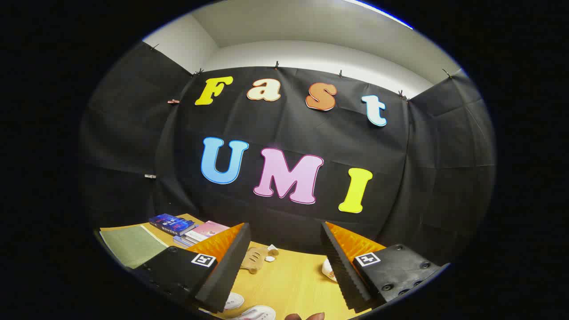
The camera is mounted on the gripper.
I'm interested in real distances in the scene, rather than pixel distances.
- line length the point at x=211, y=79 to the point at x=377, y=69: 1.474 metres
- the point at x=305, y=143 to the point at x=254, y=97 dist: 0.500 metres
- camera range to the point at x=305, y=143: 0.808 metres
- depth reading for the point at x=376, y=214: 0.742 metres
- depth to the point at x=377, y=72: 0.825 metres
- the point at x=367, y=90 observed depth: 0.808 metres
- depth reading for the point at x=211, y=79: 0.926 metres
